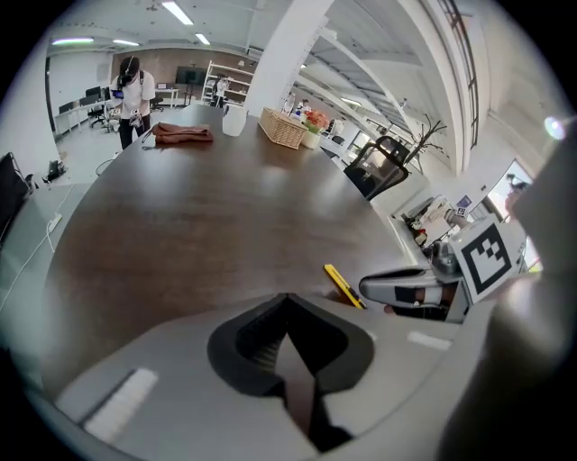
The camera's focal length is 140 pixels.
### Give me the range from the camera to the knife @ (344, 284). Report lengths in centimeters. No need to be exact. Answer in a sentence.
The distance from the camera to the knife @ (344, 284) is 20 cm.

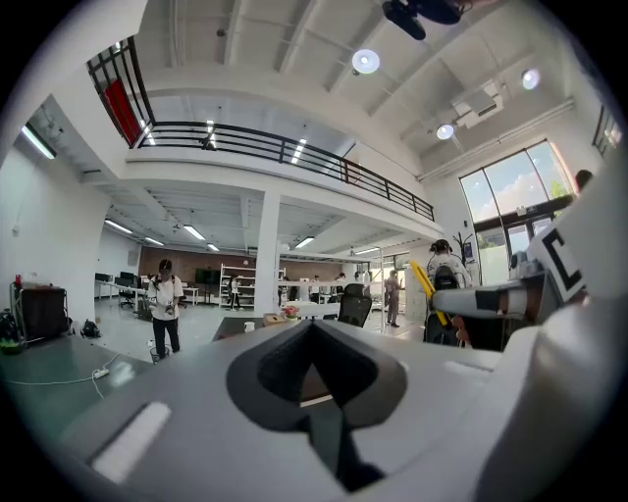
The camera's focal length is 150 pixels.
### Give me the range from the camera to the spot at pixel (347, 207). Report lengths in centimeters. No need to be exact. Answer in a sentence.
The distance from the camera to the spot at pixel (347, 207) is 227 cm.

